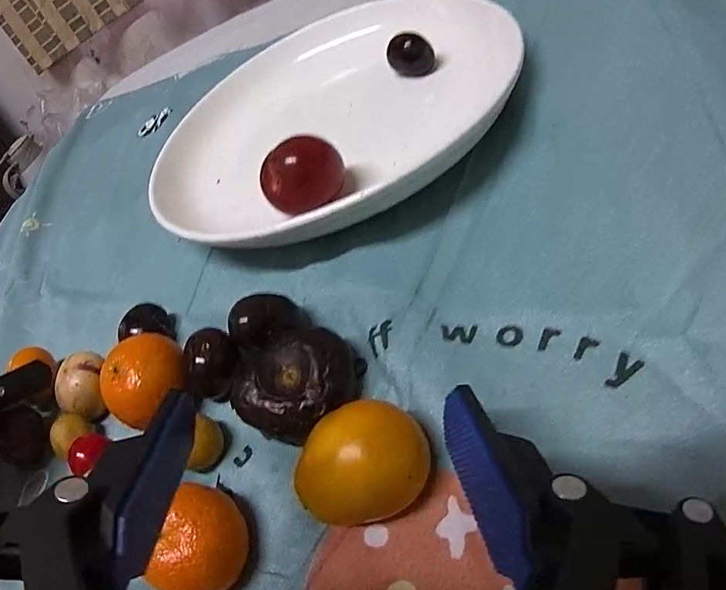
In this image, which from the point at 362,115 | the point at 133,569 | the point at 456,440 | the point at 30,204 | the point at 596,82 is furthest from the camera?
the point at 30,204

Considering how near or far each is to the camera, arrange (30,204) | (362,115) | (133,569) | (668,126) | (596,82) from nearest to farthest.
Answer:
(133,569), (668,126), (596,82), (362,115), (30,204)

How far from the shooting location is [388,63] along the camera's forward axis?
0.283 metres

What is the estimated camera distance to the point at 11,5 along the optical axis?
0.880 metres

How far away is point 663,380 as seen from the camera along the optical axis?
0.119 metres

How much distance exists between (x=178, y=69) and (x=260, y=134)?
0.368 metres

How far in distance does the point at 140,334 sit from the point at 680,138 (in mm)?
251

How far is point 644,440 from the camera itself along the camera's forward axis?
0.113 meters

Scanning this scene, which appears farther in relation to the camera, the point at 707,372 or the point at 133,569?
the point at 707,372

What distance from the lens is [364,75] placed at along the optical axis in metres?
0.315

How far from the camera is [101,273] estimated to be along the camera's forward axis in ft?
1.033

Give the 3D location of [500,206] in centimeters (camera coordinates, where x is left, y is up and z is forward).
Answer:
(-6.0, 3.8, 19.7)

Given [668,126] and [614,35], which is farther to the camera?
[614,35]

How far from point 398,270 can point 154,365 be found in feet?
0.367

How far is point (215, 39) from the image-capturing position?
58.0 cm

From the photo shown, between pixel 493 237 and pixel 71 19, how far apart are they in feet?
4.282

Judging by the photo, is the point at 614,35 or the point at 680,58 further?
the point at 614,35

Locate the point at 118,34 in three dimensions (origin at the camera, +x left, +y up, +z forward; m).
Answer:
(0.675, 0.732, 1.052)

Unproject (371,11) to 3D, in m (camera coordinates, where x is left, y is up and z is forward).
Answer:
(-0.011, 0.223, 0.327)

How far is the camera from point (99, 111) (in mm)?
623

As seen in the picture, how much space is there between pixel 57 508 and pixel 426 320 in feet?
0.457

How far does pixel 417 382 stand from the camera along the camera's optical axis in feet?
0.524

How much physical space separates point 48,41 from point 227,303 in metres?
1.321
